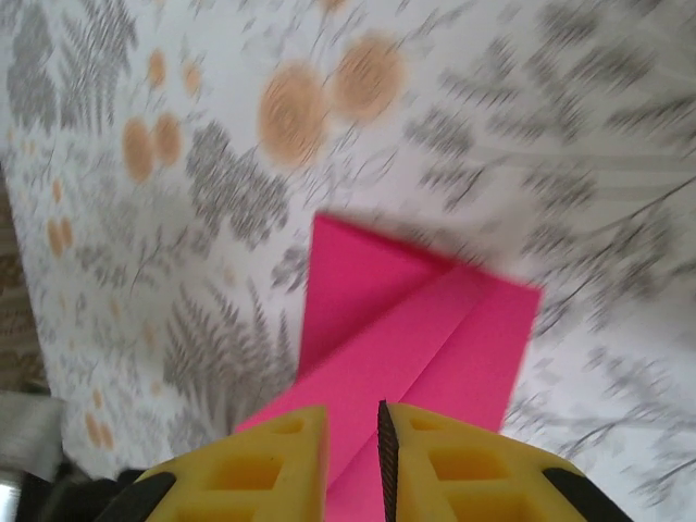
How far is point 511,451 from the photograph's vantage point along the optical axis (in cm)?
6.8

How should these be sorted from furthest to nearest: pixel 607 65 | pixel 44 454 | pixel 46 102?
pixel 46 102 > pixel 44 454 > pixel 607 65

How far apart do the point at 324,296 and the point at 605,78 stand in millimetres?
124

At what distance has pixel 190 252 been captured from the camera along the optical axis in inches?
9.88

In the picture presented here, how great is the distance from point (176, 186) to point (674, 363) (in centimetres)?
24.4

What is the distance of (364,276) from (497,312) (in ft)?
0.172

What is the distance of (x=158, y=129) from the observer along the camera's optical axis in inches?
9.92

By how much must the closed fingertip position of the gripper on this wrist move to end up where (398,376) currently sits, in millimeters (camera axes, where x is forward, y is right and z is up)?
(53, 15, -4)

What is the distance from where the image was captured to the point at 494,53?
122 millimetres

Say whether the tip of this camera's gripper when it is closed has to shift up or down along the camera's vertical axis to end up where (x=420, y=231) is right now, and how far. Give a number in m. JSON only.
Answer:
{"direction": "up", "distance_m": 0.046}

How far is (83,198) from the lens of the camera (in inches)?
13.76

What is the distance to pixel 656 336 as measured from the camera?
0.108 metres

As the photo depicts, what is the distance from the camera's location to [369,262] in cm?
16.2

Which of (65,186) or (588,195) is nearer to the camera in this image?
(588,195)

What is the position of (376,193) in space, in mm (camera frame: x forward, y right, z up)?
(157, 9, 25)

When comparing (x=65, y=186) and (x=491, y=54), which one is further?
(x=65, y=186)

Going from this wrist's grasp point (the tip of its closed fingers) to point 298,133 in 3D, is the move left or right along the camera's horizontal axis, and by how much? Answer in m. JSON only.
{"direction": "left", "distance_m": 0.023}

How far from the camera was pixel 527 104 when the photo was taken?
119 mm

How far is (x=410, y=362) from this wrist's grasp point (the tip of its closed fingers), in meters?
0.053

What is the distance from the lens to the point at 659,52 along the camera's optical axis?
98 millimetres

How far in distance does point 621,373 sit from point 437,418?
0.219 feet

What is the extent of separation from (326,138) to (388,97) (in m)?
0.032

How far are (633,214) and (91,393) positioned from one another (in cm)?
48.5

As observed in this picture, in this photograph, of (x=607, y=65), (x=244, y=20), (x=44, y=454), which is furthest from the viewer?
(x=244, y=20)

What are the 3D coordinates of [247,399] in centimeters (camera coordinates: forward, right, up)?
(23.9, -5.9, -7.9)

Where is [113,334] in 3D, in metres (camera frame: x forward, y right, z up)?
(0.357, -0.201, -0.062)

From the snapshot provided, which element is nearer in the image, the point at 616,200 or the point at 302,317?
the point at 616,200
